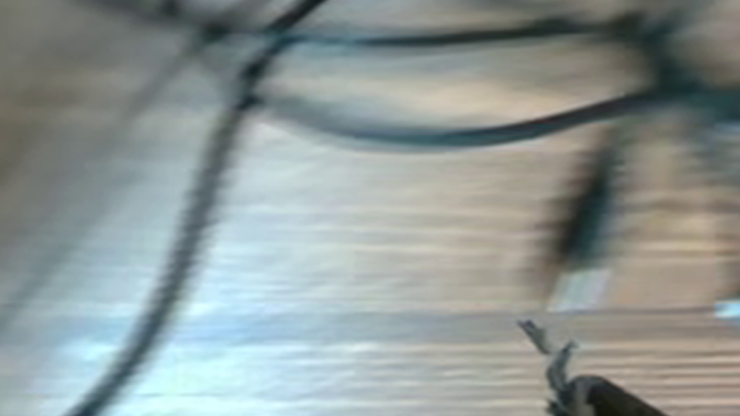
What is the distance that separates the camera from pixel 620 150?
272 mm

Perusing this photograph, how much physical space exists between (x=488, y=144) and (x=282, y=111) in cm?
5.8

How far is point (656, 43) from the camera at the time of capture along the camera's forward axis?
261 millimetres

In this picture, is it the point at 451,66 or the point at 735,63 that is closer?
the point at 451,66

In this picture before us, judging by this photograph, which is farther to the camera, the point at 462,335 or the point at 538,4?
the point at 462,335

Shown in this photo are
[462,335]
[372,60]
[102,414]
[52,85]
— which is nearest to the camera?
[52,85]

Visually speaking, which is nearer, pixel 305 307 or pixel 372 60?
pixel 372 60

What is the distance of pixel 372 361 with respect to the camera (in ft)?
0.921

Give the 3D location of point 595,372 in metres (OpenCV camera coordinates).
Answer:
(0.065, 0.048, 0.304)

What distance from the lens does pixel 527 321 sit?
0.948 feet

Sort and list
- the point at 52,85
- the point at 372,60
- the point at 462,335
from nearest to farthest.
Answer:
the point at 52,85, the point at 372,60, the point at 462,335

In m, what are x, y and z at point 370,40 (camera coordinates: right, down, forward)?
(0.000, -0.043, 0.238)

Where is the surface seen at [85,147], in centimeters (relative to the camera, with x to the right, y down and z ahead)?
(-7.3, -1.5, 22.9)

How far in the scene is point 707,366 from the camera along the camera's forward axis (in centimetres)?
31.4

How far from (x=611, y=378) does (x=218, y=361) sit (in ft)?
0.399

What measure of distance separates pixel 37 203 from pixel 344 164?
83mm

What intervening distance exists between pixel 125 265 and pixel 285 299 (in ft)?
0.153

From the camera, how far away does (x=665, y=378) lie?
12.28 inches

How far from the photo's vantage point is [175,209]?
243mm

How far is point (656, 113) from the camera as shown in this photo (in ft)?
0.886

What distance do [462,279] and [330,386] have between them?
0.050m

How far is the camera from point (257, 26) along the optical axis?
0.747 ft

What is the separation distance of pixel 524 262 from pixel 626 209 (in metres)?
0.032
